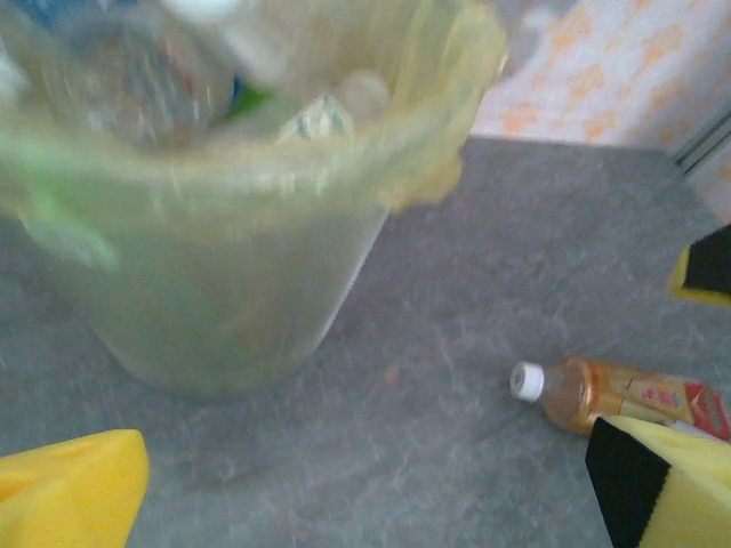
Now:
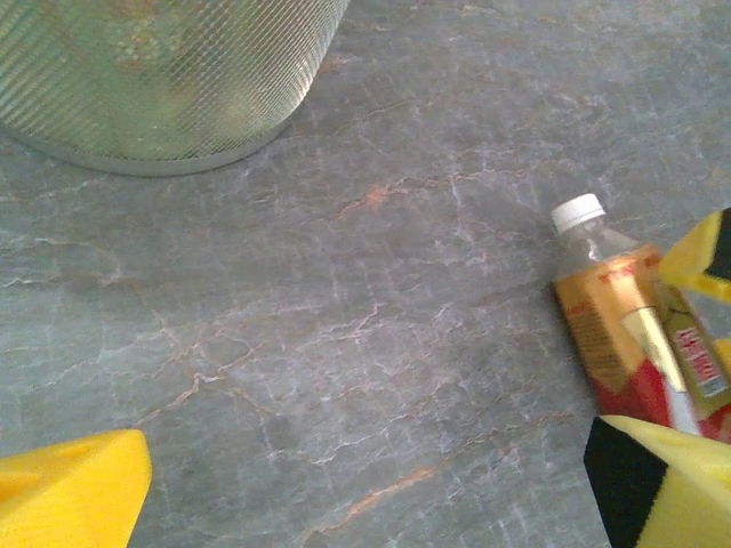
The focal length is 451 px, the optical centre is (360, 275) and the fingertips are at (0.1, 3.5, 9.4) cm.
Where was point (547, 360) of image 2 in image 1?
[542, 474]
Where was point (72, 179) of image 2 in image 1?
[195, 412]
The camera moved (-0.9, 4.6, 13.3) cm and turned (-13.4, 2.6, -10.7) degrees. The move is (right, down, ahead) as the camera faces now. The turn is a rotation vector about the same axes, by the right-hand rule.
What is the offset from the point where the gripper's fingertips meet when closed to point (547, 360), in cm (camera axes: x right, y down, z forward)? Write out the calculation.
Match in image 1: (542, 474)
Lens distortion: small
Corrected for the turn = (542, 474) rotated by (13.4, -2.6, 10.7) degrees = (479, 381)
Parallax in x = 479 - 547 = -68 px
Pixels from centre = 479 - 360 = 119 px
Depth = (focal length * move right - pixels from centre * move ahead) / parallax = (451 * (-0.9) - 119 * 13.3) / (-68) = (-405.9 - 1582.7) / (-68) = -1988.6 / (-68) = 29.2 cm
Right of the camera ~ 12.3 cm
Down from the camera ~ 5.6 cm
Offset = (right, down, depth) - fingertips = (12.3, 5.6, 29.2) - (0.1, 3.5, 9.4) = (12.2, 2.1, 19.8) cm
Would the fingertips close on that exact spot? no
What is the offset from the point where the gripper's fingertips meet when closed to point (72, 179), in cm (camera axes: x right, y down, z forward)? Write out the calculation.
Match in image 1: (195, 412)
Lens distortion: small
Corrected for the turn = (195, 412) rotated by (13.4, -2.6, 10.7) degrees = (165, 271)
Parallax in x = 165 - 72 = 93 px
Pixels from centre = 165 - 360 = -195 px
Depth = (focal length * move right - pixels from centre * move ahead) / parallax = (451 * (-0.9) - (-195) * 13.3) / 93 = (-405.9 - (-2593.5)) / 93 = 2187.6 / 93 = 23.5 cm
Right of the camera ~ -15.2 cm
Down from the camera ~ -5.0 cm
Offset = (right, down, depth) - fingertips = (-15.2, -5.0, 23.5) - (0.1, 3.5, 9.4) = (-15.3, -8.5, 14.1) cm
Would the fingertips close on that exact spot? no
